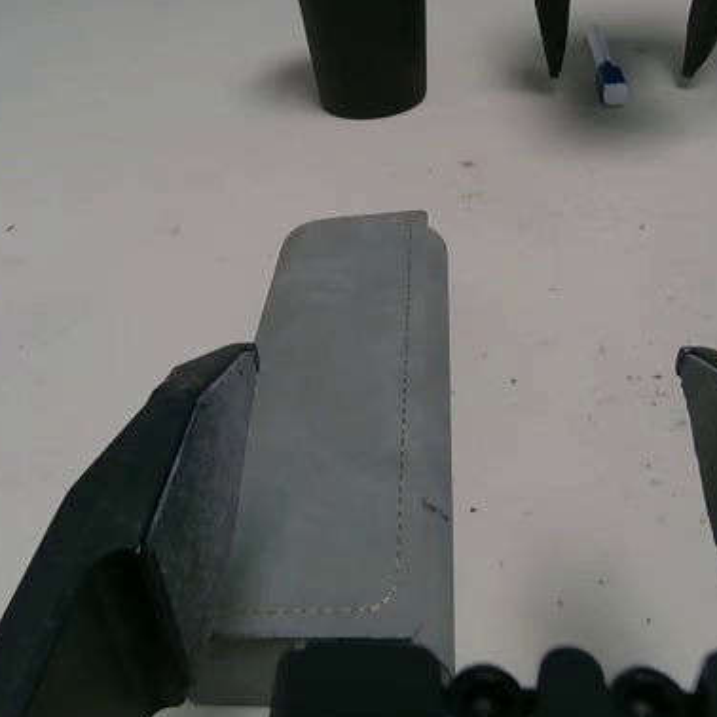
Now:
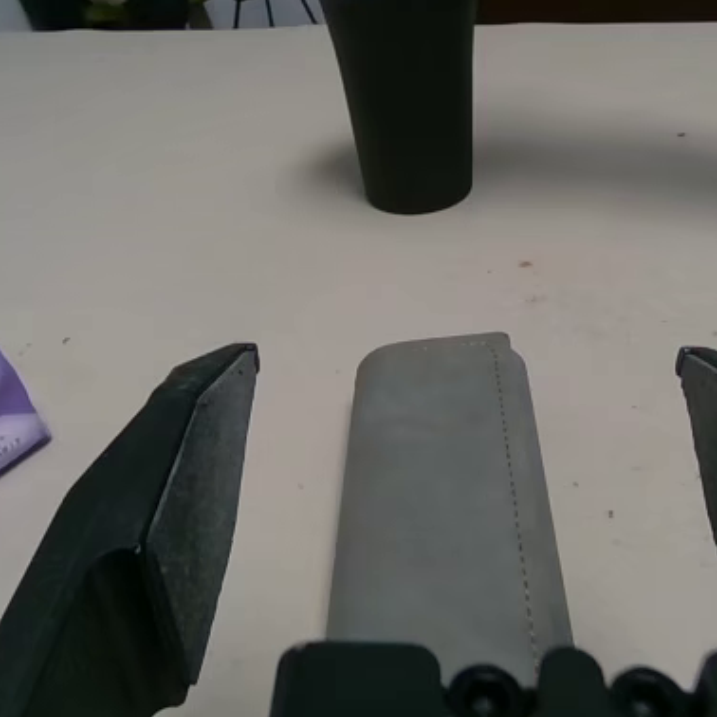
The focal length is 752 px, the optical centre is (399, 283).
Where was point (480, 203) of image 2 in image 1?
[431, 109]
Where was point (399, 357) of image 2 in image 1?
[320, 233]
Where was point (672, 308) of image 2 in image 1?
[602, 204]
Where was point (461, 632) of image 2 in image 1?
[341, 463]
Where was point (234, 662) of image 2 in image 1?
hidden
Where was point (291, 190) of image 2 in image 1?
[247, 96]
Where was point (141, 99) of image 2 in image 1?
[109, 12]
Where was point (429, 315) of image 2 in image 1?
[366, 209]
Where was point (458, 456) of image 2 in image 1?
[363, 318]
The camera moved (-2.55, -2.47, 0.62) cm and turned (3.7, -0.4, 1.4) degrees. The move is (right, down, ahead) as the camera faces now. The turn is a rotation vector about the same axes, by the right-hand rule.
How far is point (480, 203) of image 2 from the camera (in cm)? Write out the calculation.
Same point in image 1: (431, 109)
Lens distortion: small
Without the rotation = (431, 109) rotated by (-3.7, 0.4, -1.4) degrees = (432, 159)
Disparity in x = 432 - 480 = -48 px
Pixels from centre = 432 - 399 = 33 px
Depth = (focal length * move right - pixels from centre * move ahead) / disparity = (752 * (-2.55) - 33 * 0.62) / (-48) = (-1917.6 - 20.46) / (-48) = -1938.06 / (-48) = 40.4 cm
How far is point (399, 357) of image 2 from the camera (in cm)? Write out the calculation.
Same point in image 1: (320, 233)
Lens distortion: small
Without the rotation = (320, 233) rotated by (-3.7, 0.4, -1.4) degrees = (325, 284)
Disparity in x = 325 - 399 = -74 px
Pixels from centre = 325 - 399 = -74 px
Depth = (focal length * move right - pixels from centre * move ahead) / disparity = (752 * (-2.55) - (-74) * 0.62) / (-74) = (-1917.6 - (-45.88)) / (-74) = -1871.72 / (-74) = 25.3 cm
